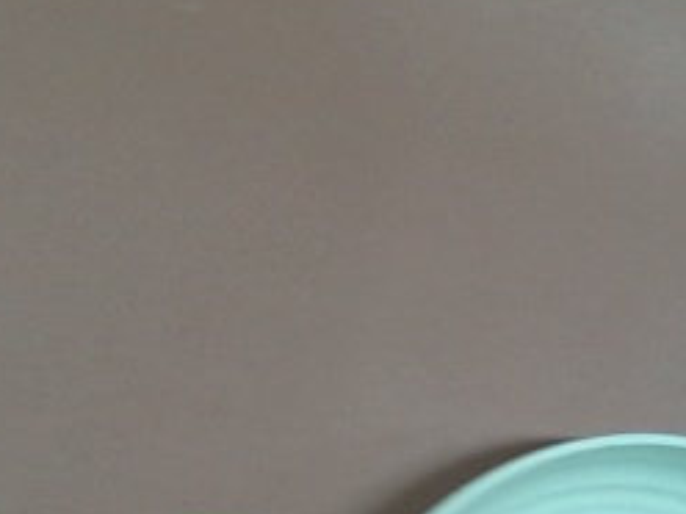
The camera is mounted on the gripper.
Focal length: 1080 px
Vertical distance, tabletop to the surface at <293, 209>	0.0 centimeters.
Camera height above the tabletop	29.8 centimeters.
